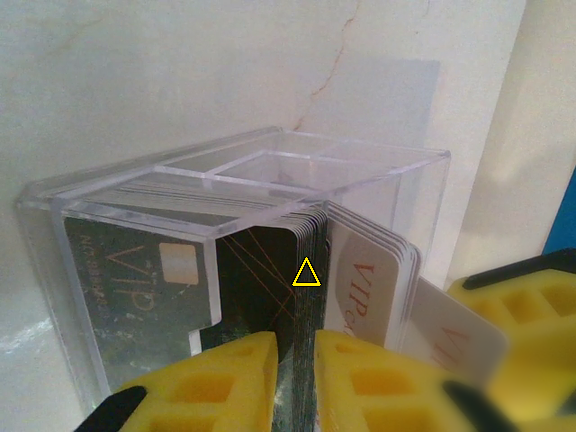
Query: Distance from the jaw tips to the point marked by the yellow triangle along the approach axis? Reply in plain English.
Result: Estimated 0.5 cm.
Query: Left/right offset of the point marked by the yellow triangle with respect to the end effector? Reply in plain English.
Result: About 0.3 cm right.
